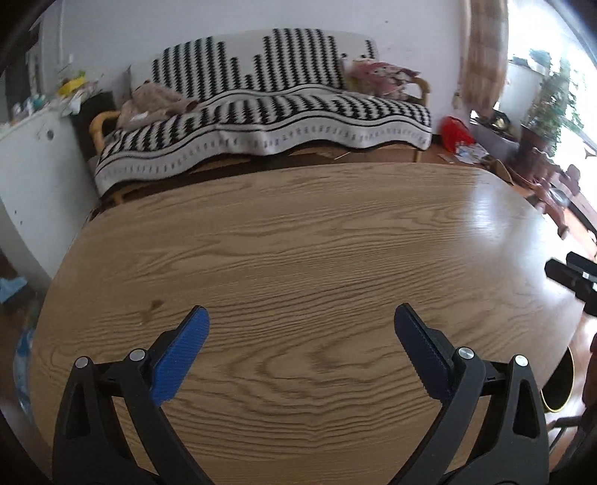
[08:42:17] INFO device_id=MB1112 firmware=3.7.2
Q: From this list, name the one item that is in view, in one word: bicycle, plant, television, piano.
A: Plant
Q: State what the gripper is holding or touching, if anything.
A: The gripper is open and isn't holding anything.
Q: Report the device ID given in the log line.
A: The device ID is MB1112.
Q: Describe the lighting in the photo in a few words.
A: Daylight, overexposed at the right-hand window
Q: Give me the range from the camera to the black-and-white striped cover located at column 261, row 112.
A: 791 millimeters, roughly.
